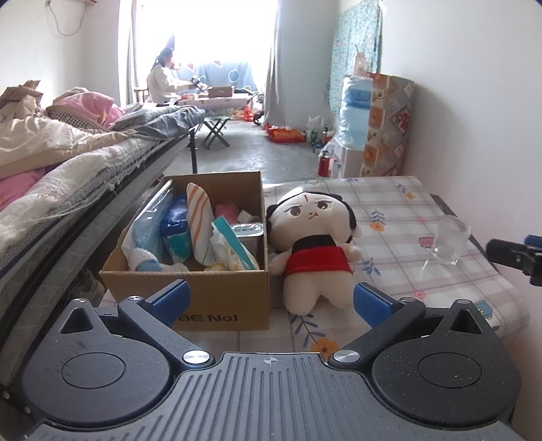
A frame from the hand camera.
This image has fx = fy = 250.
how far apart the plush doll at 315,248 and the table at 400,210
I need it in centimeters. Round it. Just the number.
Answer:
36
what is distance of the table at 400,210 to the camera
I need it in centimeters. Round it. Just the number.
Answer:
58
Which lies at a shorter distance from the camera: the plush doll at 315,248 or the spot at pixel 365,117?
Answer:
plush doll at 315,248
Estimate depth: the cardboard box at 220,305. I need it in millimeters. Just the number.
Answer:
287
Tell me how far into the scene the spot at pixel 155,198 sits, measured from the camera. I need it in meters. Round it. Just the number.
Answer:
0.42
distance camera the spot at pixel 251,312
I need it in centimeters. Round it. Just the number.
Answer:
30
